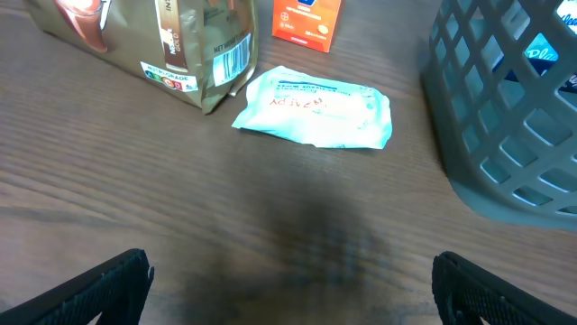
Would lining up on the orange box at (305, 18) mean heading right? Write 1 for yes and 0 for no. 1
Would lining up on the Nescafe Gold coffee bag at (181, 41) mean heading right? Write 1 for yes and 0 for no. 0
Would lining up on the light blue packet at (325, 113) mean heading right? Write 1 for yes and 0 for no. 1
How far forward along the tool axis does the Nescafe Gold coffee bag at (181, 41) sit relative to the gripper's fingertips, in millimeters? Approx. 144 millimeters
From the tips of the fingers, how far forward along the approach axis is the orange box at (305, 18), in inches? Approx. 10.5 inches
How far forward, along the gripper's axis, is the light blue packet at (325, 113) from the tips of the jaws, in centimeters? Approx. 15.7 centimeters
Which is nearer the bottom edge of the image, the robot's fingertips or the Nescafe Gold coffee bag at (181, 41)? The robot's fingertips
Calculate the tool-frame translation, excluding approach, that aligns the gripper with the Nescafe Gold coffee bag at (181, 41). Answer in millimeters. 74 millimeters to the left, then 59 millimeters up
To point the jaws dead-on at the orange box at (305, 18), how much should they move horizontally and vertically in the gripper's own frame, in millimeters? 15 millimeters to the right, then 74 millimeters up
